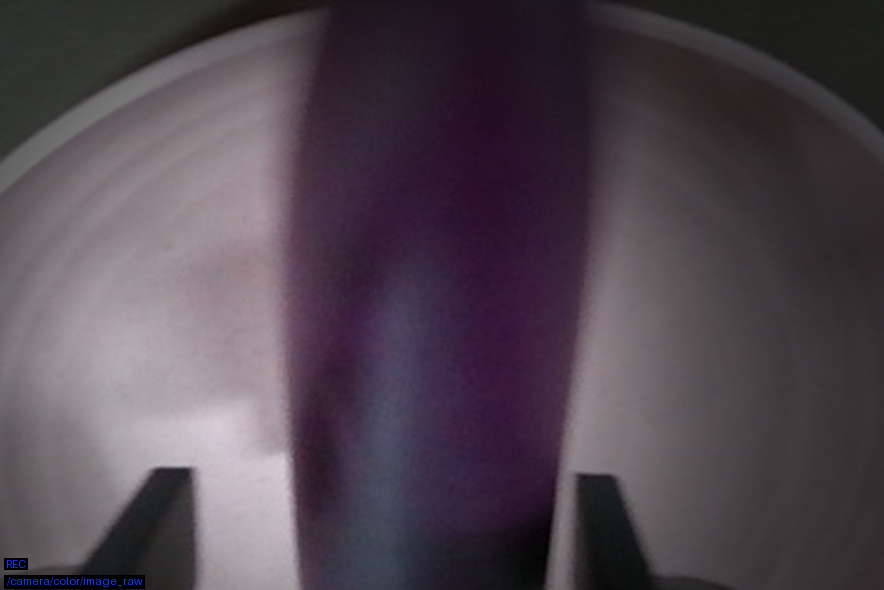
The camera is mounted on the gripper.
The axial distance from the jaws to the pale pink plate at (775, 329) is 18 millimetres.
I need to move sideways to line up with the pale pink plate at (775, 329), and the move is 72 millimetres to the right.
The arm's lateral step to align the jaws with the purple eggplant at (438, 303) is 9 millimetres to the right.
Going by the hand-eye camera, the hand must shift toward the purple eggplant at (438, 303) up.
